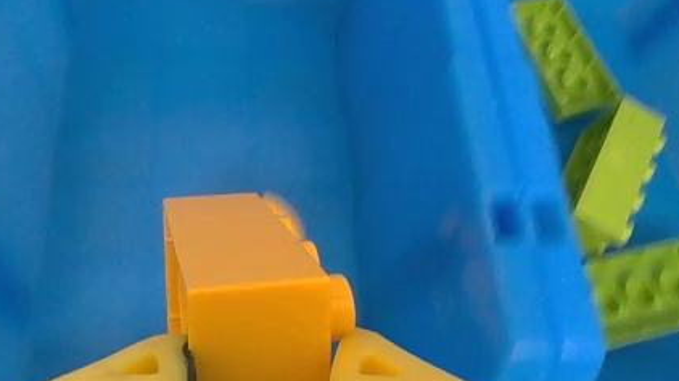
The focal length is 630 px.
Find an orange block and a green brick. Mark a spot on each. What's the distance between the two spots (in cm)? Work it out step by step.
Orange block: pixel (256, 304), depth ≈ 8.0 cm
Green brick: pixel (655, 290), depth ≈ 24.8 cm
Gap across the image ≈ 16.5 cm
Depth gap = 24.8 - 8.0 = 16.8 cm
Total distance = sqrt(gap across the image^2 + depth gap^2) = sqrt(16.5^2 + 16.8^2) = 23.5 cm
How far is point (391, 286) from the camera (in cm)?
21.5
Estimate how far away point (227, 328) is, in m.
0.080
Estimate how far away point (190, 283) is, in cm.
8.1
